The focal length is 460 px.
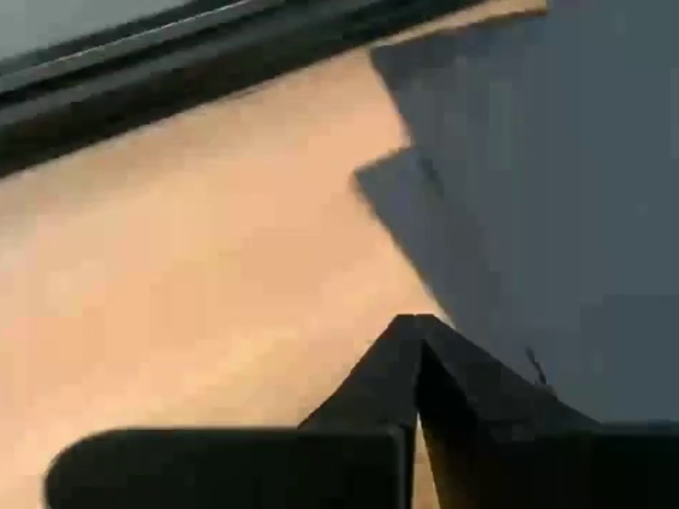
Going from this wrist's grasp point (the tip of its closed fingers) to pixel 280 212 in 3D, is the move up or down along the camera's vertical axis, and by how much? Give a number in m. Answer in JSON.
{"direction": "up", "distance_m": 0.035}

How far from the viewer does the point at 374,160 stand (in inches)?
6.75

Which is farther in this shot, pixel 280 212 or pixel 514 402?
pixel 280 212

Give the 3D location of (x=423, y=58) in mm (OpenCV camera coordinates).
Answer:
(36, -83, 193)

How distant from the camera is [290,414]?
136 millimetres

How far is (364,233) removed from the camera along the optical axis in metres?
0.159

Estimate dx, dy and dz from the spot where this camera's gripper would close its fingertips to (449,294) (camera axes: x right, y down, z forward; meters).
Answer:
(0.017, -0.007, 0.042)

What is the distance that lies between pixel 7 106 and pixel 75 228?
4.8 cm

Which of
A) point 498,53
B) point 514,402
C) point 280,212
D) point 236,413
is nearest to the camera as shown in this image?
point 514,402

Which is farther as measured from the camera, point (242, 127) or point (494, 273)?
point (242, 127)

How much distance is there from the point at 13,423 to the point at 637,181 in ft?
0.735

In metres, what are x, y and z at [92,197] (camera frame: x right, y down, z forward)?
(-0.085, -0.020, 0.167)

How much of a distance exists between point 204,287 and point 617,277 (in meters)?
0.141

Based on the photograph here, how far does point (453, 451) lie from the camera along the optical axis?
73 mm

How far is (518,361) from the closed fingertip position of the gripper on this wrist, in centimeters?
5.1

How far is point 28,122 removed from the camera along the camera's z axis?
163 mm

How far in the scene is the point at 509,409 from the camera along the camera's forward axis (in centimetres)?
6.1

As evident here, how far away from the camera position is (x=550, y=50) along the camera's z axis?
195 millimetres

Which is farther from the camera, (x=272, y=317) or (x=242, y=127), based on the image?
(x=242, y=127)

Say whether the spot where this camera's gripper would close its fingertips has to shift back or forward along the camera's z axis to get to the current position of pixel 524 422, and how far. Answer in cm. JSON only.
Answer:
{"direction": "back", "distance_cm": 5.0}

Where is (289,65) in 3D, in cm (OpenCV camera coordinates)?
(-2.0, -7.6, 18.6)

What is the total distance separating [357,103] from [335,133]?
0.017 meters

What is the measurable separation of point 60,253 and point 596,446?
168 mm

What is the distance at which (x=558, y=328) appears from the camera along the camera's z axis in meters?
0.144

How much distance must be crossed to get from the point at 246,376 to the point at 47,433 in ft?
0.187

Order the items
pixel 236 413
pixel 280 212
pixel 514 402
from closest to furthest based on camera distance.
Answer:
pixel 514 402, pixel 236 413, pixel 280 212

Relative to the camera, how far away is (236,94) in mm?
185
